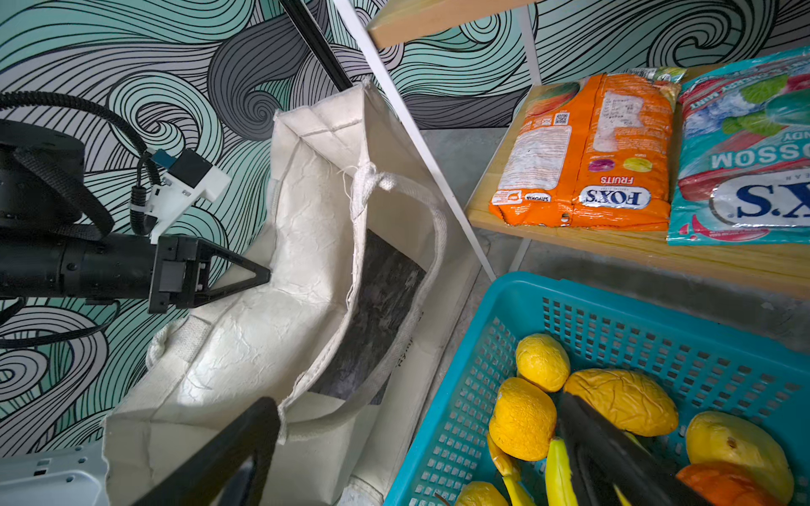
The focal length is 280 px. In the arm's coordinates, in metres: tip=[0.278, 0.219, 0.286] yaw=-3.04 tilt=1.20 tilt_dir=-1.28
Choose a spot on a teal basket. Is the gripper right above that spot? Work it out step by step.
Teal basket: at (718, 367)
Spot straight below the gripper: (530, 468)
Offset right in the image ≈ 0.159 m
Offset up in the image ≈ 0.047 m
Image right, in the arm's axes = (cos(yaw), sin(yaw)) = (cos(-3.04), sin(-3.04)) = (-0.995, -0.101)
Image up, in the arm's axes = (-sin(yaw), cos(yaw)) = (0.101, -0.995)
Move = offset right · image right + offset up · image up = 0.159 · (-0.995, -0.101) + 0.047 · (0.101, -0.995) = (-0.153, -0.063) m
New position = tip + move = (0.278, 0.219) + (-0.153, -0.063) = (0.125, 0.156) m
Length of the move = √((-0.153)² + (-0.063)²) = 0.165 m
Lined up (within 0.02 m)? 0.165 ≥ 0.02, so no
